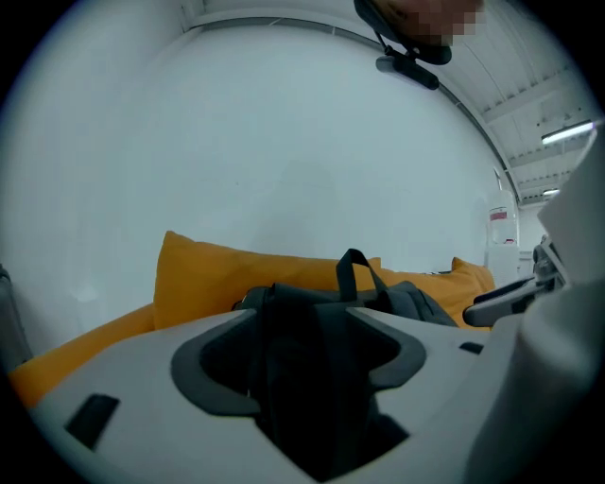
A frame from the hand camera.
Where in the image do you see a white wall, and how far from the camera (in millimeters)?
(285, 143), 454 mm
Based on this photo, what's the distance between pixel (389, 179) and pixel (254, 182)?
about 542 mm
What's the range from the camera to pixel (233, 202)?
about 418 mm
